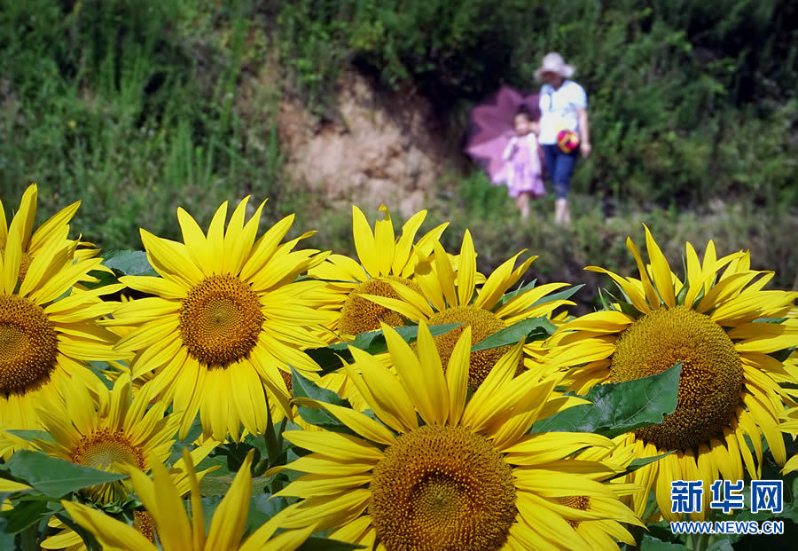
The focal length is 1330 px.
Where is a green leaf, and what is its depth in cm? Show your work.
Position in the image: (367, 344)
Endpoints: (310, 357), (457, 323)
Apparent size = sqrt((457 - 310)^2 + (357 - 323)^2) = 151 px
Physical size ≈ 12.8 cm
Distance = focal length * physical size / apparent size = 1330 * 12.8 / 151 = 112.7 cm
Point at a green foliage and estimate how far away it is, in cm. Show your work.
Position in the image: (619, 406)
Endpoints: (532, 431), (677, 389)
Apparent size = sqrt((677 - 532)^2 + (431 - 389)^2) = 151 px
Physical size ≈ 12.1 cm
Distance = focal length * physical size / apparent size = 1330 * 12.1 / 151 = 106.6 cm
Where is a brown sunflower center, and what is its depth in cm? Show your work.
Position in the image: (442, 492)
Endpoints: (371, 491), (514, 494)
Apparent size = sqrt((514 - 371)^2 + (494 - 491)^2) = 143 px
Physical size ≈ 10.9 cm
Distance = focal length * physical size / apparent size = 1330 * 10.9 / 143 = 101.4 cm
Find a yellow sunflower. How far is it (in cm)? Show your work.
Position in the image: (449, 460)
Endpoints: (286, 436), (616, 471)
Apparent size = sqrt((616 - 286)^2 + (471 - 436)^2) = 332 px
Physical size ≈ 25.2 cm
Distance = focal length * physical size / apparent size = 1330 * 25.2 / 332 = 101.0 cm
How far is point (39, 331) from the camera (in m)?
1.18
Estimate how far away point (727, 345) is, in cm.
125.4
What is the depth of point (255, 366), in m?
1.21
